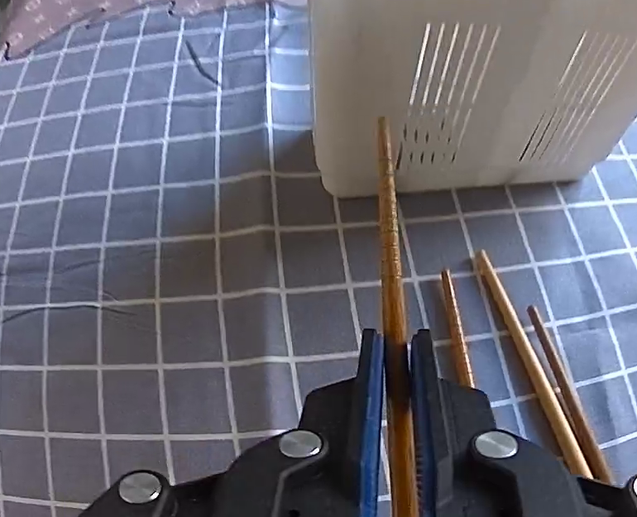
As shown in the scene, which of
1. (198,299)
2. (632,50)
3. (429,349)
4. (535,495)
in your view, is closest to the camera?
(535,495)

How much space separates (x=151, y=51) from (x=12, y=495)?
23.8 centimetres

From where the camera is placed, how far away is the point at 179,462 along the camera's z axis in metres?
0.172

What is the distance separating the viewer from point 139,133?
23.9 centimetres

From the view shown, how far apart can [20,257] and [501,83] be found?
217mm

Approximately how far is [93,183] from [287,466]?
19.3 centimetres

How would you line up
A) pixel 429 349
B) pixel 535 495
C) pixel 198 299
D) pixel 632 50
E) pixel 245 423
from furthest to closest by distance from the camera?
pixel 198 299, pixel 245 423, pixel 632 50, pixel 429 349, pixel 535 495

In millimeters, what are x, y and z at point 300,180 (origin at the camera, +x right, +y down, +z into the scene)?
(-8, -34, 225)

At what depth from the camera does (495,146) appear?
0.190 metres

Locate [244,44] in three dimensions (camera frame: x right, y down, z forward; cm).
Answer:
(-4.4, -11.9, 26.7)

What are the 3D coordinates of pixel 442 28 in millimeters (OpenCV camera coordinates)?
(34, -66, 133)

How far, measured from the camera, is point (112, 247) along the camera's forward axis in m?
0.211

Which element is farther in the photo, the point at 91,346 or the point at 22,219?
the point at 22,219

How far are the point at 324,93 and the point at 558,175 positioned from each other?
12.3 centimetres

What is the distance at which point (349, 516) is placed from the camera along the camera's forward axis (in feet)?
0.237

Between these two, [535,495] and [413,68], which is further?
[413,68]

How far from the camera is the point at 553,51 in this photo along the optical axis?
0.467 ft

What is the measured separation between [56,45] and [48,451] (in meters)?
0.240

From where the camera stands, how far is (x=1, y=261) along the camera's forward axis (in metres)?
0.208

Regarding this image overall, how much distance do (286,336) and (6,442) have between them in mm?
129

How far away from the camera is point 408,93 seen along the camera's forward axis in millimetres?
160

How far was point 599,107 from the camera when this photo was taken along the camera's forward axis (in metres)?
0.169
